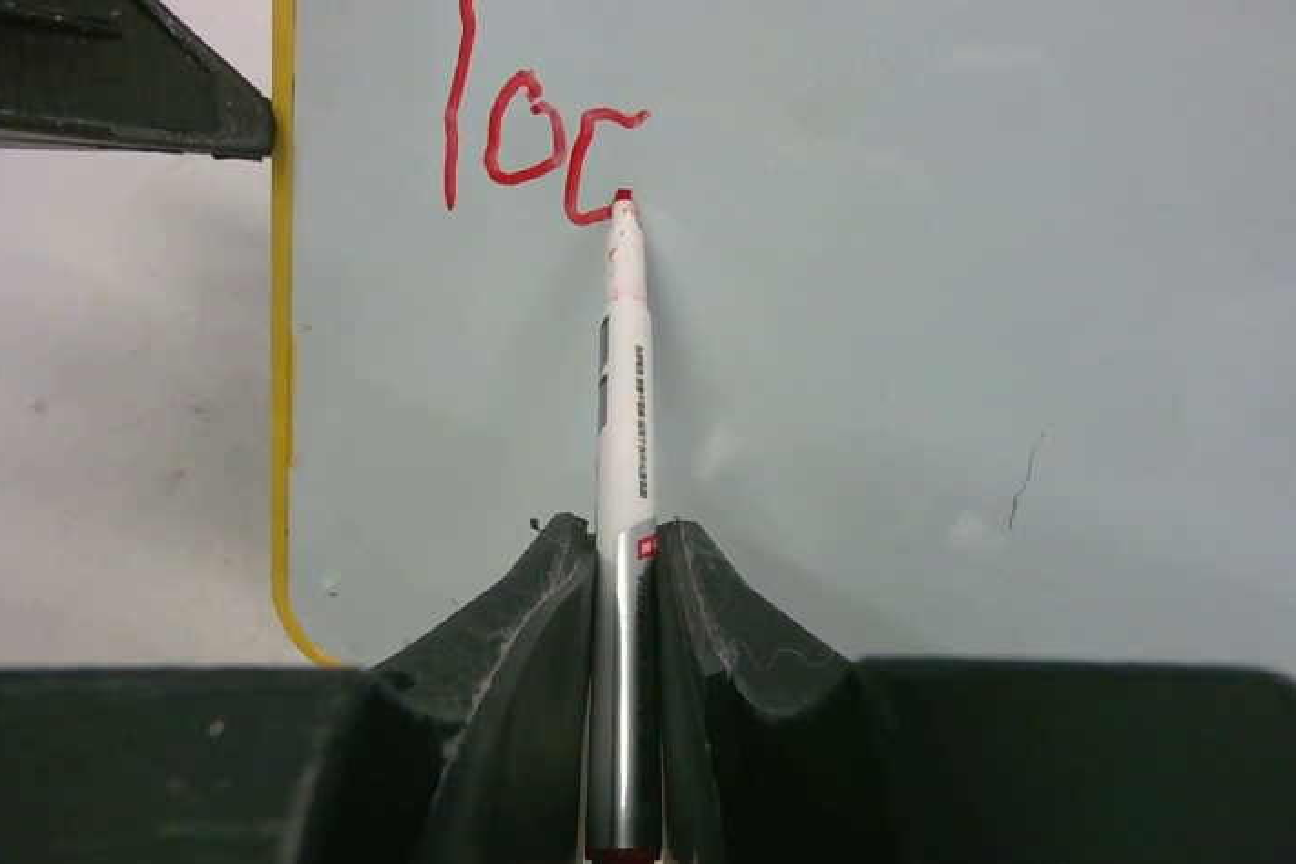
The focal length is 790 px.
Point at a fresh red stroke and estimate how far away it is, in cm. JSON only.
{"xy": [520, 82], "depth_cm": 17.1}
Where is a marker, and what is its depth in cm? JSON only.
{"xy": [622, 711], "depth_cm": 10.8}
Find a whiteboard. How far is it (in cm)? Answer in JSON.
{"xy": [1030, 223], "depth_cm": 14.5}
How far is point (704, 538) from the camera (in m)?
0.127
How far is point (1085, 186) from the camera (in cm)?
14.0
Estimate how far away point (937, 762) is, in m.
0.030
